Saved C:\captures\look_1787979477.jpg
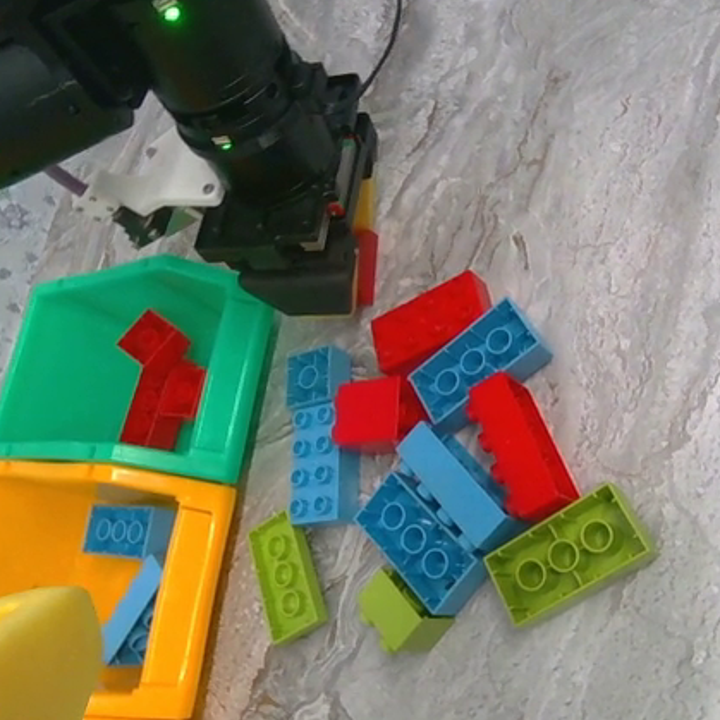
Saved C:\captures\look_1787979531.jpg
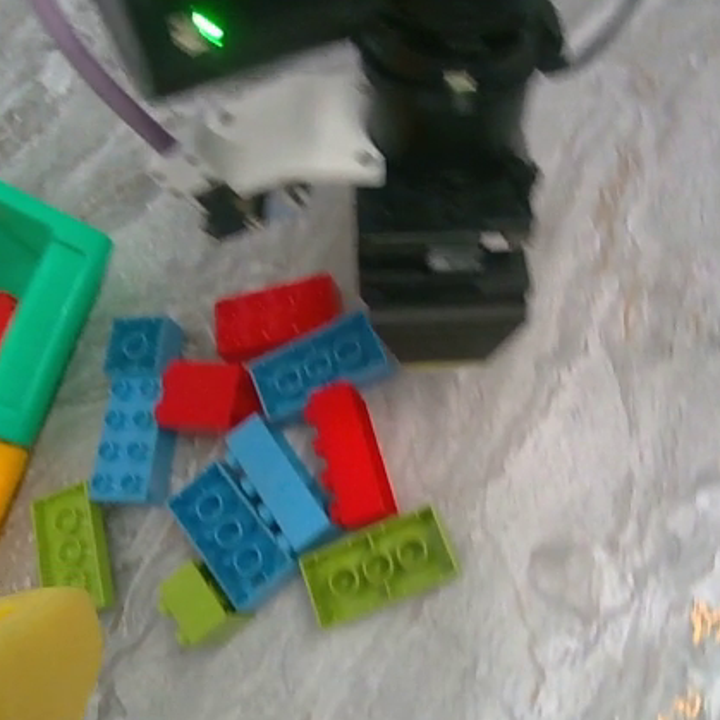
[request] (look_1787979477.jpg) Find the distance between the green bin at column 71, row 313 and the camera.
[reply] About 45.7 cm.
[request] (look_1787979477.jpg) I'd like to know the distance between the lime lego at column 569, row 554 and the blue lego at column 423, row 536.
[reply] The distance is about 6.7 cm.
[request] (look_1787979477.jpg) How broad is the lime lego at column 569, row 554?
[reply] Around 3.4 cm, I'd say.
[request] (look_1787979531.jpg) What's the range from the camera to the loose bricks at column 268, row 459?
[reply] It's 30.2 cm away.
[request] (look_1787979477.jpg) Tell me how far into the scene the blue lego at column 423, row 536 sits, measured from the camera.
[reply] I'd say 30.7 cm.
